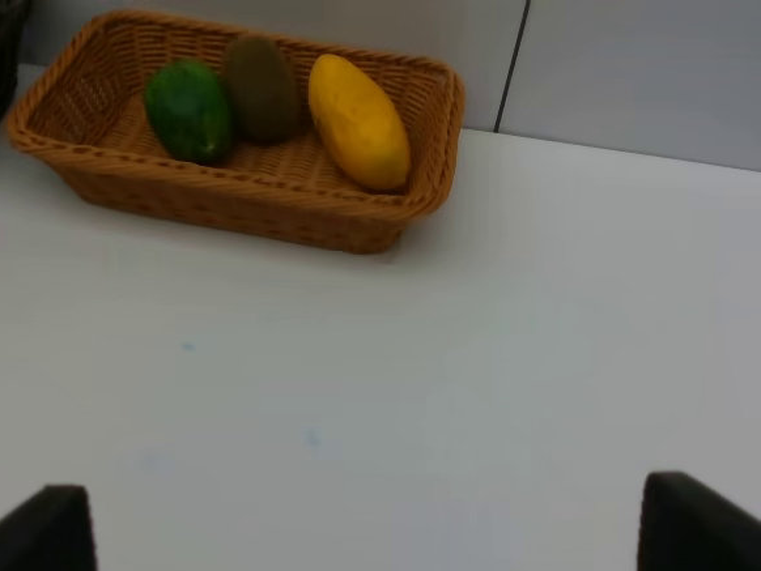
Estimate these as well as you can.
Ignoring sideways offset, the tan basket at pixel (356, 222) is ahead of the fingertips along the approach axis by 410 mm.
